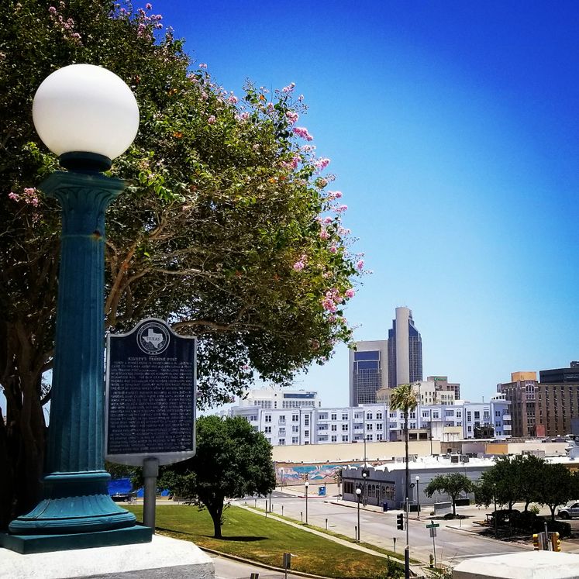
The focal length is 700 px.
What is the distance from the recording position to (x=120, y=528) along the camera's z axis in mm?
5609

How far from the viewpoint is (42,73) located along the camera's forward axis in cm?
1497

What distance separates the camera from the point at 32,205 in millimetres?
15281

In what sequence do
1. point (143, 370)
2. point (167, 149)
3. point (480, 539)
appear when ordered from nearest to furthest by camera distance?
point (143, 370)
point (167, 149)
point (480, 539)

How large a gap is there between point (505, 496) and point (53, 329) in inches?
2176

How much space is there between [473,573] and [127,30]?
16.1 meters

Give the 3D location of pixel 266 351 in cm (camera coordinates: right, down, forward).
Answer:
(-69, 185, 2084)

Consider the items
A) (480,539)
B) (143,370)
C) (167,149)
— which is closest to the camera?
(143,370)

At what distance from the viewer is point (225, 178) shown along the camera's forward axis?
51.8 ft

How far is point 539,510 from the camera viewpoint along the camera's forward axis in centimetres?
7388

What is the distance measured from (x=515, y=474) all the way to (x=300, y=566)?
119 ft

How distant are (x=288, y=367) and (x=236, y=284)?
4.05m

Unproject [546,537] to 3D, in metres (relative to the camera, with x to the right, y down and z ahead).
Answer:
(5.99, 5.79, 16.33)

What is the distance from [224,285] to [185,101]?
4746 millimetres

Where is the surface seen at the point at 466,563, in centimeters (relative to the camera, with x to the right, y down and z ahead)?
(158, 246, 627)

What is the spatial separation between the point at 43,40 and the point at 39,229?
13.1 ft

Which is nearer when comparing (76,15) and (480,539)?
(76,15)

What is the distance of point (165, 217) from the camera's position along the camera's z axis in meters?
15.5

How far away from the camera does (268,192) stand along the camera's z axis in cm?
1606

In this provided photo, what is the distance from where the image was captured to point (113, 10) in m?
18.2

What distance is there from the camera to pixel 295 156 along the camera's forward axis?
18312 mm

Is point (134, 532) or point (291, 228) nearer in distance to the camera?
point (134, 532)
